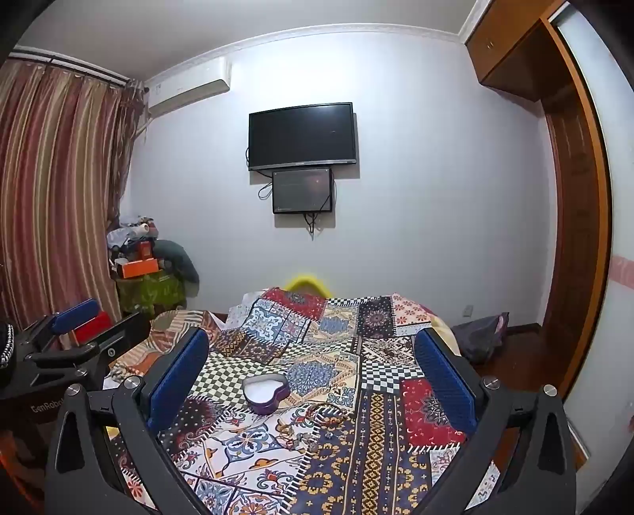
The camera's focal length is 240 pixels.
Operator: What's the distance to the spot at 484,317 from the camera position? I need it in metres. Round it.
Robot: ~1.51 metres
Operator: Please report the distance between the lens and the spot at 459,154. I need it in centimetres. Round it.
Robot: ~134 centimetres
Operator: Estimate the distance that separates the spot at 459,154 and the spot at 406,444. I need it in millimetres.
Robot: ~1719 millimetres
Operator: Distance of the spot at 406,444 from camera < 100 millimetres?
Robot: no
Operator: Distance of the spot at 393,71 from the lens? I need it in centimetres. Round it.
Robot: ~130 centimetres
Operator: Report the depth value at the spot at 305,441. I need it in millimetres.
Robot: ~304 millimetres
